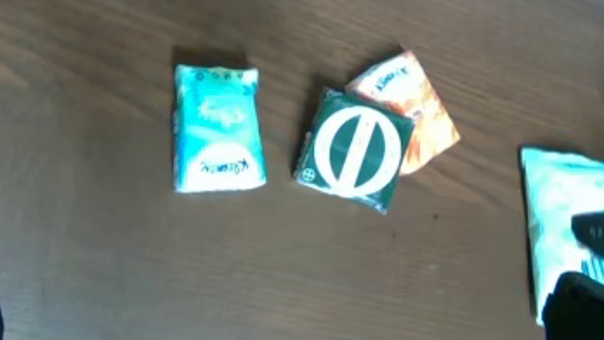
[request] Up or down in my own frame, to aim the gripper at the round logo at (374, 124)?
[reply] down
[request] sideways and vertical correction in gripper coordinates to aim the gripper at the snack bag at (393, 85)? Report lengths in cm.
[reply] right by 8.5; down by 8.6
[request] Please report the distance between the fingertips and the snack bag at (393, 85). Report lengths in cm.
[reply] 31.0
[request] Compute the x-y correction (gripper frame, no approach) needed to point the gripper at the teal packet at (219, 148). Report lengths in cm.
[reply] left by 2.9; down by 9.5
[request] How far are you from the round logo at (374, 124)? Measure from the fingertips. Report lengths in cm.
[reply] 27.4
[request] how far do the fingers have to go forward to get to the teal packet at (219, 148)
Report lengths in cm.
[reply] 21.5
